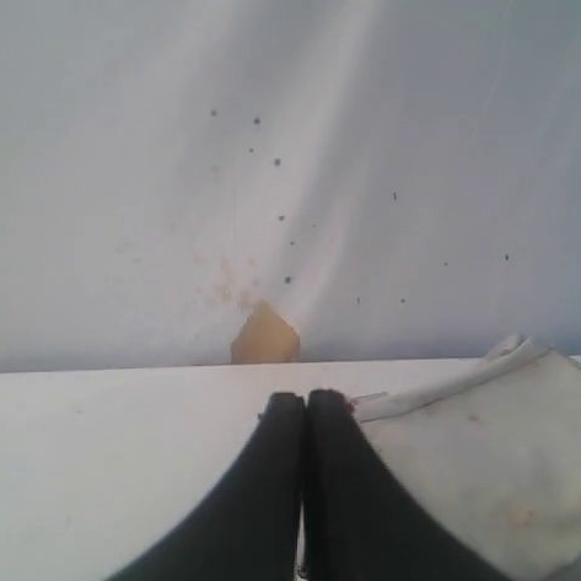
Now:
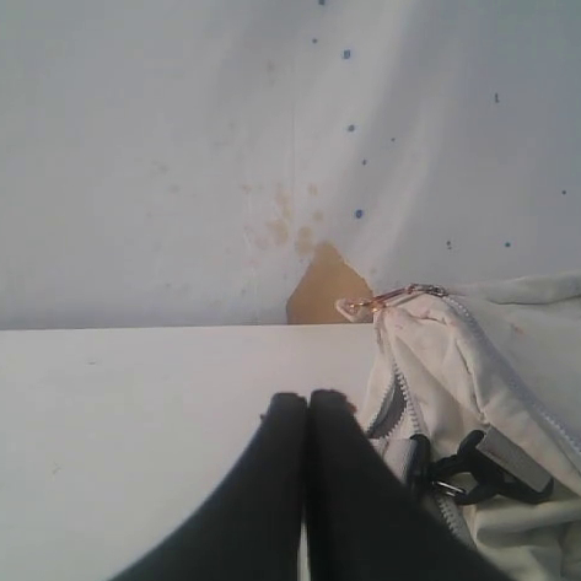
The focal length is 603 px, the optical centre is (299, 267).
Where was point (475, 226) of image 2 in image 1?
[379, 288]
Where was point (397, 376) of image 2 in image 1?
hidden
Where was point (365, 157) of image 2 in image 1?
[292, 240]
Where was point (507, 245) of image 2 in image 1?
[403, 300]
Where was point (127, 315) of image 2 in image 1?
[99, 353]
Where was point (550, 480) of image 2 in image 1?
hidden
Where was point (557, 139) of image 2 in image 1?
[440, 228]
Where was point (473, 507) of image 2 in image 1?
hidden
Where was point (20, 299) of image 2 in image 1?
[7, 343]
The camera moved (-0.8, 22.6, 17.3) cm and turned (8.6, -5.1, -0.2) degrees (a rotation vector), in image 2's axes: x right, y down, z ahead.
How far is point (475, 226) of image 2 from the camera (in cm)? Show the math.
Match in image 1: (379, 288)
Lens distortion: small
Corrected for the turn = (379, 288) rotated by (-8.6, 5.1, 0.2) degrees = (436, 381)
Shift in y = 381 - 226 = 155 px
Pixels from centre = 381 - 267 = 114 px
Depth = (focal length * move down - pixels from centre * move ahead) / shift = (603 * 22.6 - 114 * 17.3) / 155 = (13627.8 - 1972.2) / 155 = 11655.6 / 155 = 75.2 cm
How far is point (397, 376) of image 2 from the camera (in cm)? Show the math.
Match in image 1: hidden, so can't triangulate
Depth ≈ 40.2 cm
